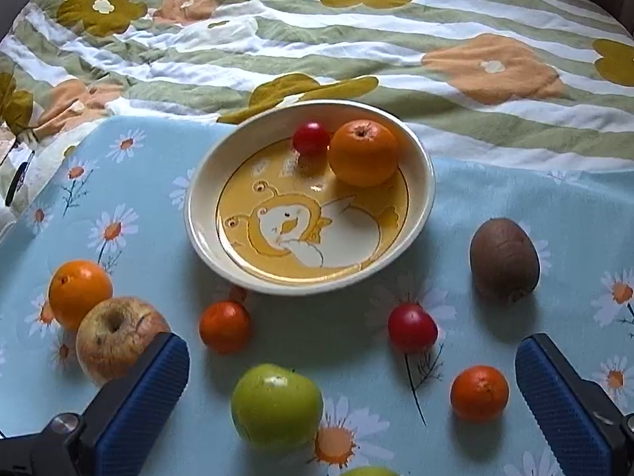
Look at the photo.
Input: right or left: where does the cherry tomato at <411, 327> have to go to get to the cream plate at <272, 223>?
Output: Left
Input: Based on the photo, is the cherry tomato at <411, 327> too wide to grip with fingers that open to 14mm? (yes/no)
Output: Yes
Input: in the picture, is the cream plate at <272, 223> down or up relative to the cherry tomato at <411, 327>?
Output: Up
